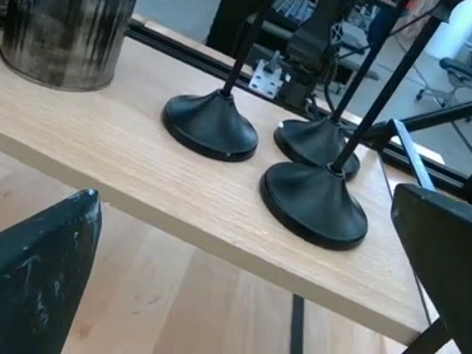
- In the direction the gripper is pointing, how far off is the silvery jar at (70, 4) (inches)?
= 5.6
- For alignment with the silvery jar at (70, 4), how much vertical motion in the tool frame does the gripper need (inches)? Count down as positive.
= -1.7
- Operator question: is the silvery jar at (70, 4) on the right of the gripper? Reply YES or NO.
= NO
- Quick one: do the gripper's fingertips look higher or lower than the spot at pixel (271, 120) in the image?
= lower
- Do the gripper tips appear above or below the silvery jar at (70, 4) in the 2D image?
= below
